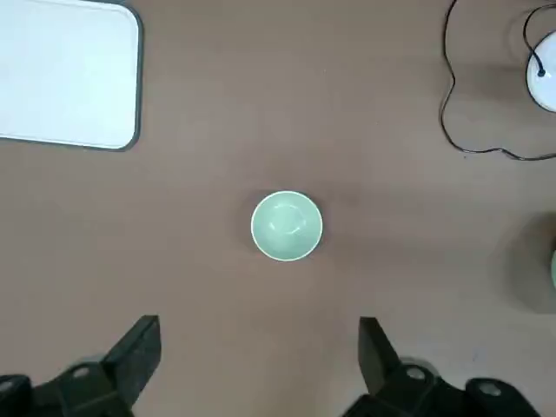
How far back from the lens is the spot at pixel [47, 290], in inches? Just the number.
25.3
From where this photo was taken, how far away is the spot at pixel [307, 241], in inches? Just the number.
23.2
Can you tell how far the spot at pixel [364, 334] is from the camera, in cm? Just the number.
12.9
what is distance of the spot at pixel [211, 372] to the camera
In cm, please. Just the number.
66.5
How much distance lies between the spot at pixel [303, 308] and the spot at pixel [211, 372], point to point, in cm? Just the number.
22.5
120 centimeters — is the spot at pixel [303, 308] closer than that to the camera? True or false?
true
